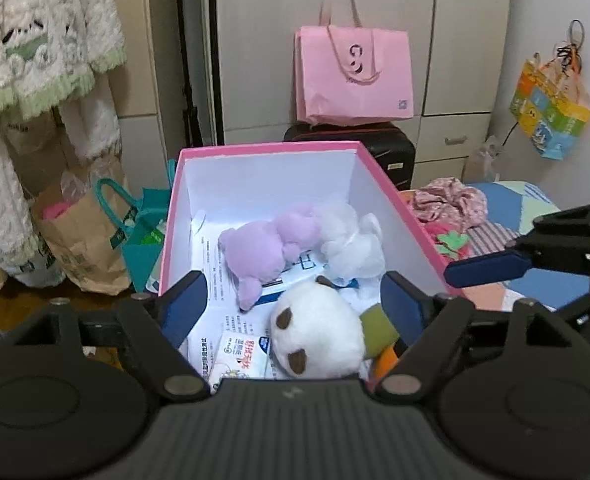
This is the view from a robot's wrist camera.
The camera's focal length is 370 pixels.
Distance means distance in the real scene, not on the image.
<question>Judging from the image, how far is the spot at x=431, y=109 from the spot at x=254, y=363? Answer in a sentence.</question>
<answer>The direct distance between the spot at x=431, y=109 and the spot at x=254, y=363 works out to 114.9 cm.</answer>
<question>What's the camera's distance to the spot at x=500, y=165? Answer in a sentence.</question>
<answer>The distance from the camera to the spot at x=500, y=165 is 127.3 cm.</answer>
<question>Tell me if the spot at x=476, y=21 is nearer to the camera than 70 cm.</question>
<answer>no</answer>
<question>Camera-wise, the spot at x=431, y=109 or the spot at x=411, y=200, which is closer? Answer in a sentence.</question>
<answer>In this photo, of the spot at x=431, y=109 and the spot at x=411, y=200, the one closer to the camera is the spot at x=411, y=200.</answer>
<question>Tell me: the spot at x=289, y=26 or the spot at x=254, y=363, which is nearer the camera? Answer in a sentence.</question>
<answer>The nearer to the camera, of the spot at x=289, y=26 and the spot at x=254, y=363, is the spot at x=254, y=363.</answer>
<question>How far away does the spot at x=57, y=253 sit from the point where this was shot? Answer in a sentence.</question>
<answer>By my estimate, the spot at x=57, y=253 is 88.5 cm from the camera.</answer>
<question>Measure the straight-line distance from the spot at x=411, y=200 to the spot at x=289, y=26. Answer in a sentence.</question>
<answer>The distance from the spot at x=411, y=200 to the spot at x=289, y=26 is 68.4 cm.</answer>
